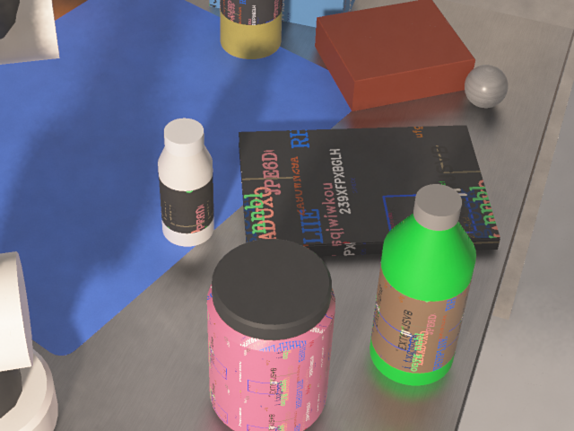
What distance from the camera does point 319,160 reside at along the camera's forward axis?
95.6cm

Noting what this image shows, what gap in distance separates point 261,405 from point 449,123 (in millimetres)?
388

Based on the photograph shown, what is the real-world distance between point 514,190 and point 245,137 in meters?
0.238

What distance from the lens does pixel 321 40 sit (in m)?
1.067

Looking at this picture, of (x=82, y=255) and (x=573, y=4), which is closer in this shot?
(x=82, y=255)

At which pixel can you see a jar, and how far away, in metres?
[270, 336], 0.689 metres

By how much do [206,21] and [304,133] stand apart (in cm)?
20.8

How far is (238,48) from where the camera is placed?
1.068 m

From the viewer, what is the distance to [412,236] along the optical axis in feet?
2.389

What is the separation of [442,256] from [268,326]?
127 millimetres

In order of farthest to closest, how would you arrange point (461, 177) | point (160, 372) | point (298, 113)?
point (298, 113) > point (461, 177) > point (160, 372)

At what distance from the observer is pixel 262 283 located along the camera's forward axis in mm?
707

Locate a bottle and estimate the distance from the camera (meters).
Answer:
(186,184), 0.848 meters

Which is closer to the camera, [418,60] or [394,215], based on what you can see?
[394,215]

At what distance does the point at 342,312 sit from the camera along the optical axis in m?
0.854

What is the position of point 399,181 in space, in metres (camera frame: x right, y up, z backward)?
(0.095, 0.029, -0.940)

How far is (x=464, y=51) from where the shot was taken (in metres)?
1.034

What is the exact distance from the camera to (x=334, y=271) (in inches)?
34.78

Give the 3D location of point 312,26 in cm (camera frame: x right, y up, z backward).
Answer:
(2.6, 19.0, -111.4)
